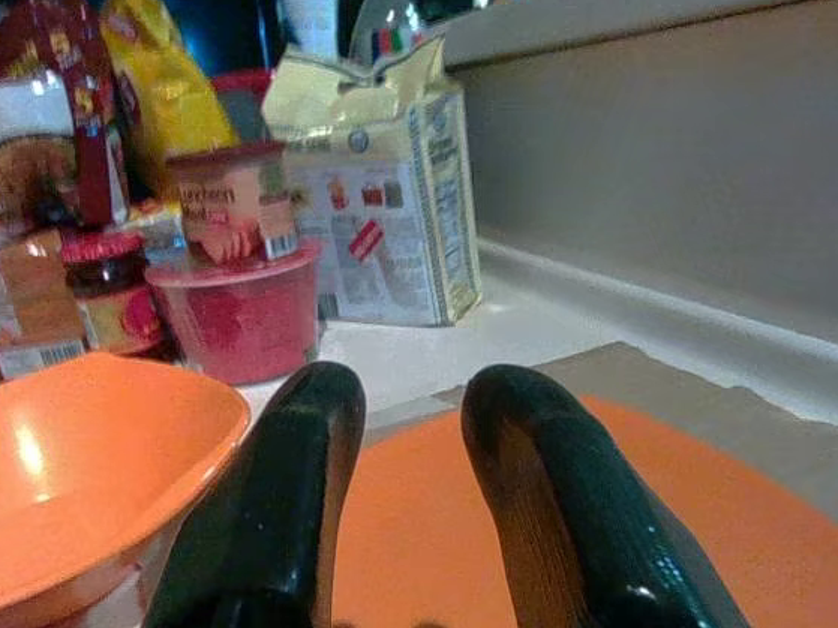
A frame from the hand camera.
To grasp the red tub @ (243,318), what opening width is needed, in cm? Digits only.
10.1
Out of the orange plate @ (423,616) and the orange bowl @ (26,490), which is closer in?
orange plate
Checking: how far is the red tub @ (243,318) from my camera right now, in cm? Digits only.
41.3
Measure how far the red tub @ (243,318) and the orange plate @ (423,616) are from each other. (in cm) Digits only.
25.5
